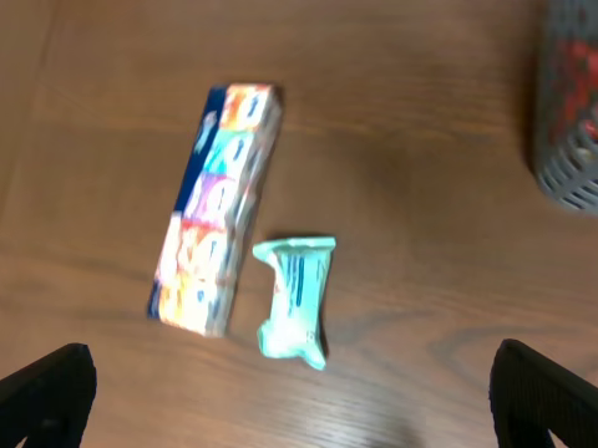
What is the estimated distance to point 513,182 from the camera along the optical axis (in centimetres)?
41.6

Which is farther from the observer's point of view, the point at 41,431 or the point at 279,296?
the point at 279,296

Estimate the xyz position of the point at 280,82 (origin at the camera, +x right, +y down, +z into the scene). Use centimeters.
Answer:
(-2.3, -17.3, 49.4)

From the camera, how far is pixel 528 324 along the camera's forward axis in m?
0.387

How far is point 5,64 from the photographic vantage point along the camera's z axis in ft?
1.761

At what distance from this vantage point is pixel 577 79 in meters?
0.273

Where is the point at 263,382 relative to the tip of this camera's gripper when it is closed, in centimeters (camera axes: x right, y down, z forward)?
(-3.0, 13.4, 33.0)

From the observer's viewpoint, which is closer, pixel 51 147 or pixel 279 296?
pixel 279 296

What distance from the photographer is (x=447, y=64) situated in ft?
1.493

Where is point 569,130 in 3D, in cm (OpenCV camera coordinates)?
(18.1, -6.3, 28.3)

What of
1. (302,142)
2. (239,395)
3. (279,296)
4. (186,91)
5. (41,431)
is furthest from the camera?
(186,91)

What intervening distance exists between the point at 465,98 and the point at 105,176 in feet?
1.467

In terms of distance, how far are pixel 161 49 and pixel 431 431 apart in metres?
0.561

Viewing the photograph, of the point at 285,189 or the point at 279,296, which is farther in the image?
the point at 285,189

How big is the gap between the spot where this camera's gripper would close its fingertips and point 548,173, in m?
0.339

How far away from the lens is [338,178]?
1.488 feet

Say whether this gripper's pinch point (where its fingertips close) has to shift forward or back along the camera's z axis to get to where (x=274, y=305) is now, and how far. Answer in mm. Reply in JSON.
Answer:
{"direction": "forward", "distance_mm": 297}

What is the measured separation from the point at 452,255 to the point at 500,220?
2.23 inches

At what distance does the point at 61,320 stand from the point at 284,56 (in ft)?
1.429

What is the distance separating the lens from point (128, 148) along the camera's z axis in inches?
20.54

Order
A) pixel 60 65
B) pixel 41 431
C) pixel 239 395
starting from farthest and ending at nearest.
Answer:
pixel 60 65
pixel 239 395
pixel 41 431

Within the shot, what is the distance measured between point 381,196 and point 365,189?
0.061ft

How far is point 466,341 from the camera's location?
0.394m

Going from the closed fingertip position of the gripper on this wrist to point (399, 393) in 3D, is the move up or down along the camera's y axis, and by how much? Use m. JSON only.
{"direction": "down", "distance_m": 0.130}

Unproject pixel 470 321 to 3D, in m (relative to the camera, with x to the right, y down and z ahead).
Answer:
(0.163, 0.093, 0.398)

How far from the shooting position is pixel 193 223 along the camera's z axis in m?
0.412

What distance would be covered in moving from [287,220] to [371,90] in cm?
17.8
